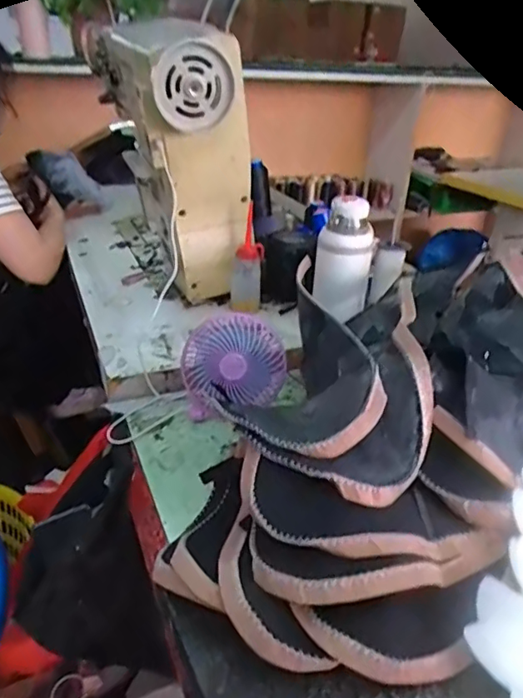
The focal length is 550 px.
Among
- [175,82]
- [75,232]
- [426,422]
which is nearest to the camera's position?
[426,422]

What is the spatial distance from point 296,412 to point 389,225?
199.6cm

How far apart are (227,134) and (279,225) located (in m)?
0.251

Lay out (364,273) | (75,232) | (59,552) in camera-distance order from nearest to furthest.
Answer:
(59,552) → (364,273) → (75,232)

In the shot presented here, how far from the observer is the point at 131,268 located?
1.072 metres

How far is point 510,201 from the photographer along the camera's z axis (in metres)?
2.052

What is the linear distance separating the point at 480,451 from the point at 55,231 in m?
1.042

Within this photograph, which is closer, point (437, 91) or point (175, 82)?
point (175, 82)

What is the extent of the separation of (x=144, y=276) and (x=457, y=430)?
712 millimetres

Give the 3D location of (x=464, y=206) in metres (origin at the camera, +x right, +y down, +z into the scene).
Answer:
(0.889, -0.623, 2.397)

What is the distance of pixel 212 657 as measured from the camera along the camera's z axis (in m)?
0.408

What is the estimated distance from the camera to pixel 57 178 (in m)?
1.362

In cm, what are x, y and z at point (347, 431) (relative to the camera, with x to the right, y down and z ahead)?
(7.6, 7.3, 48.4)

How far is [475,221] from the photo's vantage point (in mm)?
2455

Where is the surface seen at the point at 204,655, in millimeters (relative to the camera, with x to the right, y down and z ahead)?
(-43, 230, 411)

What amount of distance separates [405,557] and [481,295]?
39.9cm

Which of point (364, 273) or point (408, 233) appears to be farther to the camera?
point (408, 233)

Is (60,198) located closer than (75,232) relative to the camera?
No

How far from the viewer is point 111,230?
50.39 inches

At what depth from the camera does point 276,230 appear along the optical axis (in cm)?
103.2

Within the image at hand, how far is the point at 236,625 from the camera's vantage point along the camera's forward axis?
405mm

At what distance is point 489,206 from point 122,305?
200.4cm

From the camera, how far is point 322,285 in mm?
840
